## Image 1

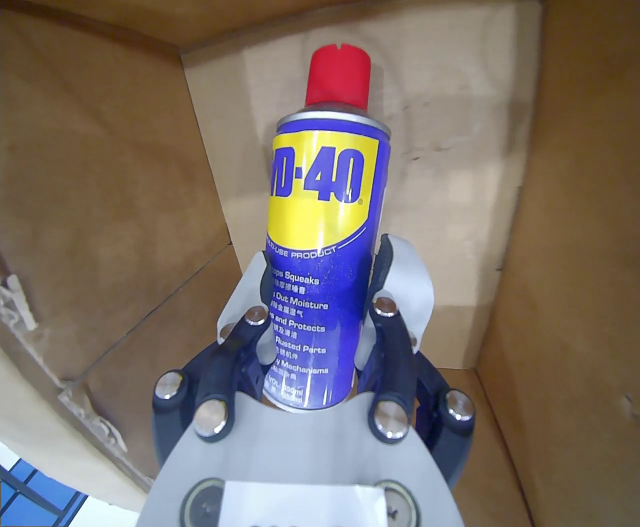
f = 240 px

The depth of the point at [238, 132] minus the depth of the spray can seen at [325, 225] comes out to 6.4cm.
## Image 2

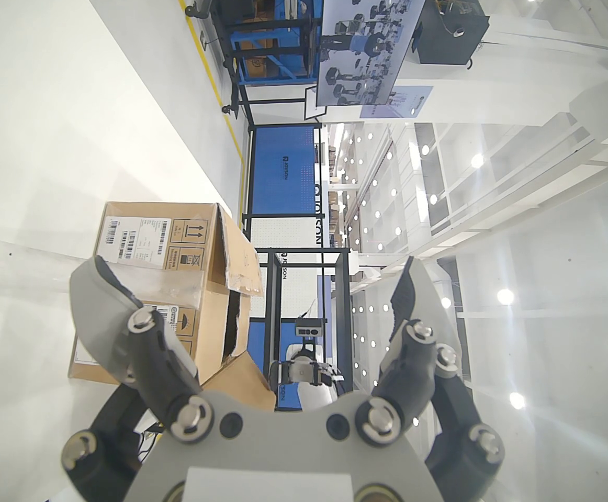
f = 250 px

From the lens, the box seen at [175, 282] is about 29.7cm away.
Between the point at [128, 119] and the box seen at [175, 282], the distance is 27.8cm.
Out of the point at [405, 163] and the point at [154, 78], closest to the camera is the point at [154, 78].
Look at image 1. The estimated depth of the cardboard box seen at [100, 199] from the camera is 10.5cm.
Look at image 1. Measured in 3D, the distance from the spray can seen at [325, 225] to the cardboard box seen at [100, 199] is 10.3cm.
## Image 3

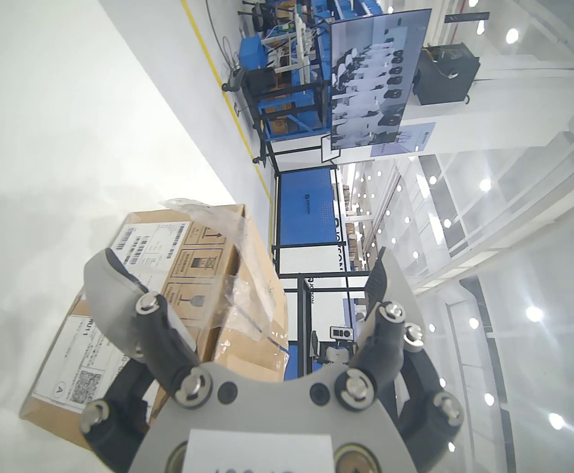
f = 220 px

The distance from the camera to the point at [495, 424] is 318.7cm.
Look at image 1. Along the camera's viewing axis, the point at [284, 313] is 11.0cm out.
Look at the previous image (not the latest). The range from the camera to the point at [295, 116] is 377.8cm.
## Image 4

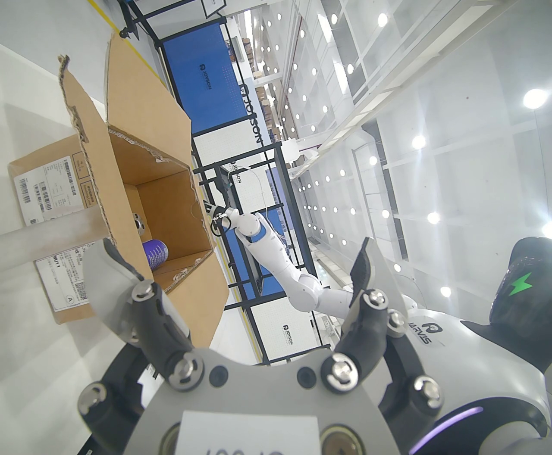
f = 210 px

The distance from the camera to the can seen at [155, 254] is 43.6cm.
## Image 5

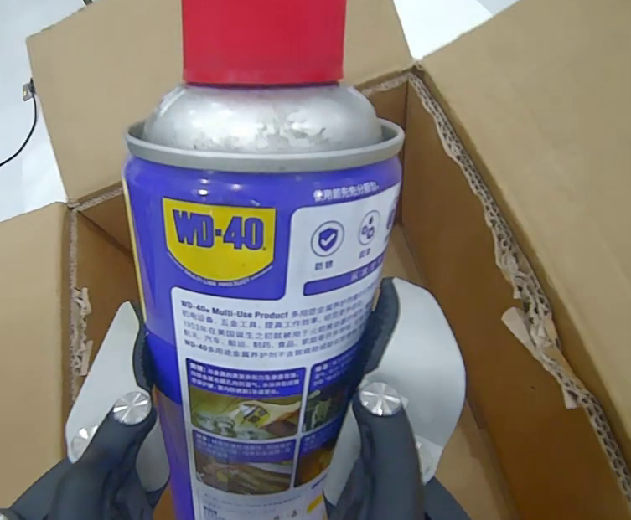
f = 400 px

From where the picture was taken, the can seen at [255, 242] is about 7.7cm away.
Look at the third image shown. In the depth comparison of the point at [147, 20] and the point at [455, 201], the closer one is the point at [147, 20].
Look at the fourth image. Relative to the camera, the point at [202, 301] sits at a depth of 37.3cm.
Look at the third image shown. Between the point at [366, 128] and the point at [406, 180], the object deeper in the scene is the point at [406, 180].
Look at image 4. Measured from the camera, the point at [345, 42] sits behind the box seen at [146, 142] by 352.5cm.
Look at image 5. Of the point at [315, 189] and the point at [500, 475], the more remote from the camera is the point at [500, 475].
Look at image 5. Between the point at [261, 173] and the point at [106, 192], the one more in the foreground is the point at [261, 173].
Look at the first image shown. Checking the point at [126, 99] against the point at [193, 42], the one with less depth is the point at [126, 99].
